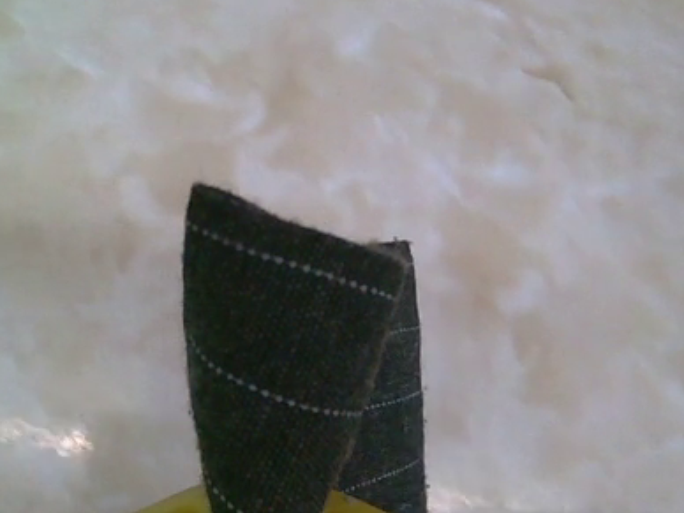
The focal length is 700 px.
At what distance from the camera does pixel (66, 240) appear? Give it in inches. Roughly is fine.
11 inches
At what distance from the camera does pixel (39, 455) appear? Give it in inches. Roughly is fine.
10 inches
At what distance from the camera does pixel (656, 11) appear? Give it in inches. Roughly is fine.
14 inches
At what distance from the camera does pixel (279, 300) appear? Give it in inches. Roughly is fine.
2 inches
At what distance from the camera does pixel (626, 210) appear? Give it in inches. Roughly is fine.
14 inches
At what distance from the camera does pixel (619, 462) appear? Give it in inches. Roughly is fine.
13 inches
